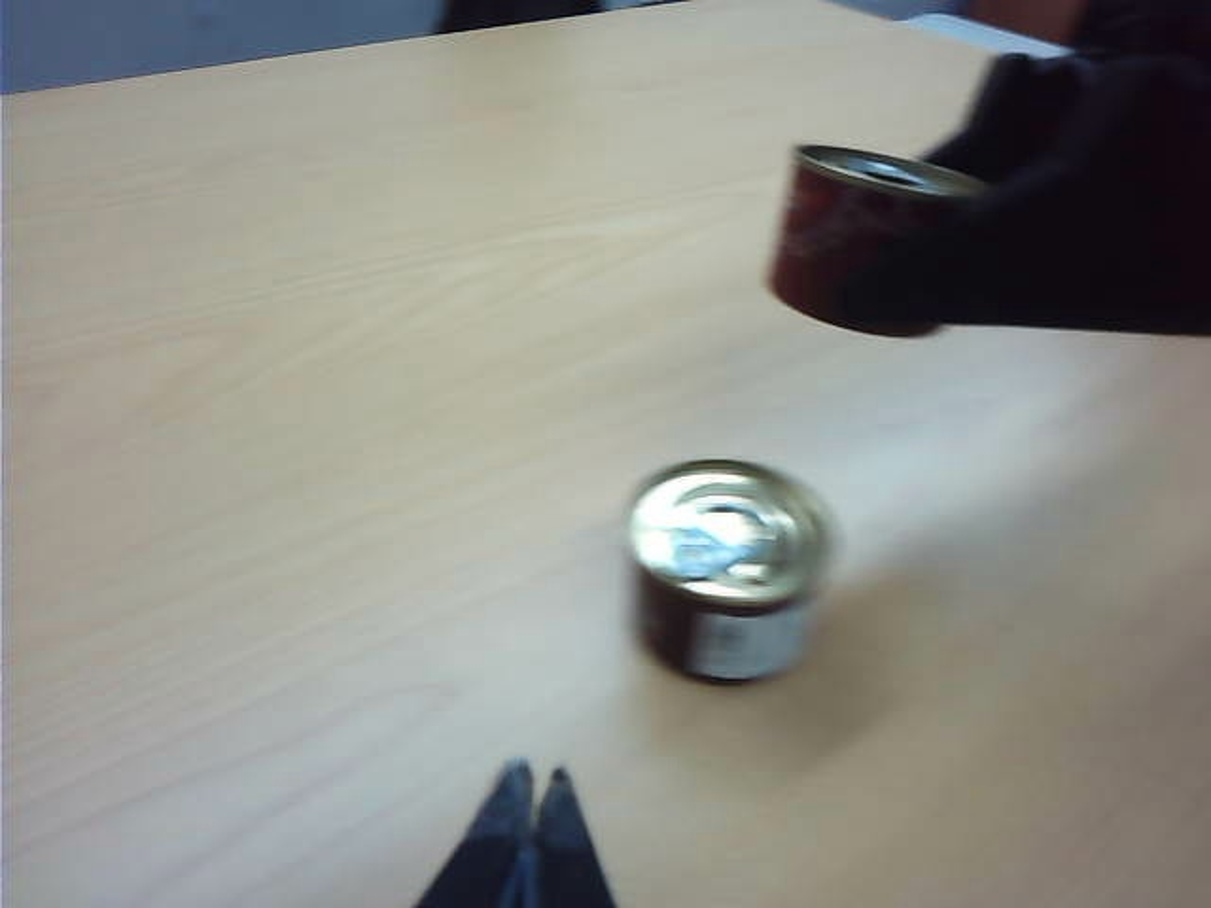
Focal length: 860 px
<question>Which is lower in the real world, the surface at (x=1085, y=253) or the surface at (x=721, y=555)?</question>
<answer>The surface at (x=721, y=555).</answer>
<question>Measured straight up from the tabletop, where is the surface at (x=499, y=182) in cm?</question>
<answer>0.0 cm.</answer>
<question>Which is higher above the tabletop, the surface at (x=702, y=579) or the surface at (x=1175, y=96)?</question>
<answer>The surface at (x=1175, y=96).</answer>
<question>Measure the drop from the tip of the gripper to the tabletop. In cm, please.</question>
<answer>11.2 cm.</answer>
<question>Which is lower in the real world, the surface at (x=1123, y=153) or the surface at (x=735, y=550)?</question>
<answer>The surface at (x=735, y=550).</answer>
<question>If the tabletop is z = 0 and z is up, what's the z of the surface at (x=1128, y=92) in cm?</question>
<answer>14.8 cm.</answer>
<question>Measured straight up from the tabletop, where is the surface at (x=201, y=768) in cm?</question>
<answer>0.0 cm.</answer>
